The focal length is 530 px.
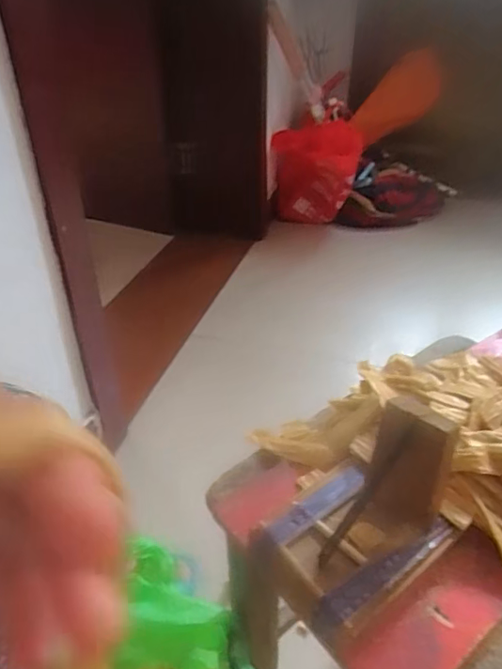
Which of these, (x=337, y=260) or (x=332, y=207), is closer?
(x=337, y=260)

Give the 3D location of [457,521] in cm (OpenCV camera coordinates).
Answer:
(13.1, 11.9, 33.6)

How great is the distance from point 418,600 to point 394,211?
169.2cm

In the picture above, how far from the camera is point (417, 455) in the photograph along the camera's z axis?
0.318 meters

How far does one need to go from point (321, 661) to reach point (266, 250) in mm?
1243

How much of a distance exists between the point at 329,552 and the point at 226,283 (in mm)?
1209

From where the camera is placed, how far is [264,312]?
4.915 feet

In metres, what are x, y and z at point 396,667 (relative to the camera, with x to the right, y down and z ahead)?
(0.079, 0.181, 0.287)

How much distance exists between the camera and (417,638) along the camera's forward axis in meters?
0.301

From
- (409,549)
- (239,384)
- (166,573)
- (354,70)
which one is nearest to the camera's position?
(409,549)

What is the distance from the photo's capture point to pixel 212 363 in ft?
4.572

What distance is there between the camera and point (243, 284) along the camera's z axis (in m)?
1.517

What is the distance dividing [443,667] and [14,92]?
26.45 inches

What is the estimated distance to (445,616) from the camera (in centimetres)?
31.0

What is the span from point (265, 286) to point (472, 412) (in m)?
1.189

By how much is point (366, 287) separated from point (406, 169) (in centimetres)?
74.7

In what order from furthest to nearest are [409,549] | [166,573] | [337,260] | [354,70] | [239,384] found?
1. [354,70]
2. [337,260]
3. [239,384]
4. [166,573]
5. [409,549]

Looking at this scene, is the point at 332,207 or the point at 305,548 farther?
the point at 332,207

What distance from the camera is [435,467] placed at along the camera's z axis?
31.6 cm

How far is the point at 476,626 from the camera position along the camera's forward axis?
1.003ft

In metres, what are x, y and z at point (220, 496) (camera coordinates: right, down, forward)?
(-0.023, 0.120, 0.391)

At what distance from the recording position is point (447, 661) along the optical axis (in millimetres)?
292
